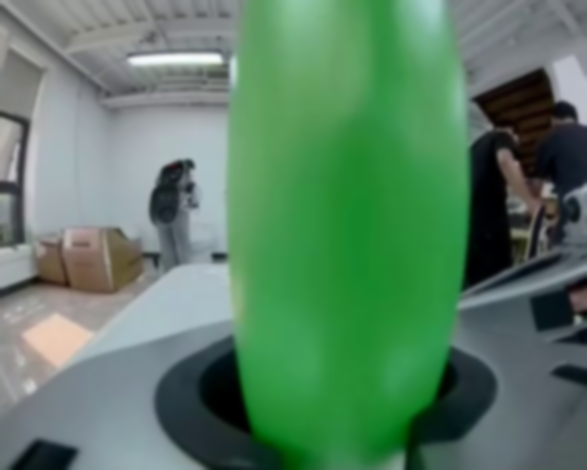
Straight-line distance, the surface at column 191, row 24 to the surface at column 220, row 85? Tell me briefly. Looks like 106 centimeters.
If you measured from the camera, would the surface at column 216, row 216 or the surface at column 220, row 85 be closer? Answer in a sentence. The surface at column 220, row 85 sits closer.
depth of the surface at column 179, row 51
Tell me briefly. Maybe 175 centimeters.
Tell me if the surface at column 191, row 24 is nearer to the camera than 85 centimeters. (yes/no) no
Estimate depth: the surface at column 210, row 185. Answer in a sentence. The surface at column 210, row 185 sits about 326 centimeters away.
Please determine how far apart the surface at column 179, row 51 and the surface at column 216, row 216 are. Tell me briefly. Around 224 centimeters, point to point.
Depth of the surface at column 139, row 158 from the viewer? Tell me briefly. Approximately 305 centimeters.
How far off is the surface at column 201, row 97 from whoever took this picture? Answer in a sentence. It's 268 centimeters away.
